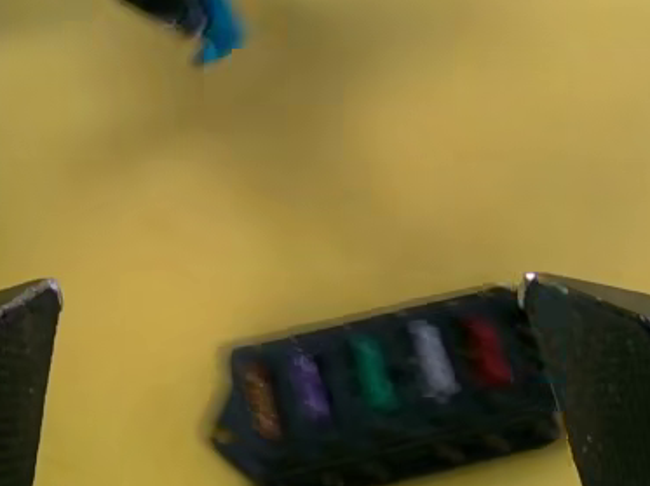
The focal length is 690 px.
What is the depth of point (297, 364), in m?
0.189
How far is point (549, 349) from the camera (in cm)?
10.0
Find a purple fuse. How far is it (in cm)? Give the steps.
Pixel: (304, 370)
Edges: (297, 352), (320, 421)
Apparent size = sqrt((320 - 297)^2 + (421 - 352)^2) = 73 px
True size: about 1.9 cm
Distance from the camera = focal length * true size / apparent size = 690 * 1.9 / 73 = 18.0 cm
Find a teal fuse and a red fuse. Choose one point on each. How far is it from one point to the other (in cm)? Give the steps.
Teal fuse: at (377, 384), depth: about 18.4 cm
Red fuse: at (494, 366), depth: about 18.4 cm
Gap across the image: about 3.2 cm
Depth gap = 18.4 - 18.4 = 0.0 cm
Distance = sqrt(gap across the image^2 + depth gap^2) = sqrt(3.2^2 + 0.0^2) = 3.2 cm
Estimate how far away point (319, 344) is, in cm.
19.4
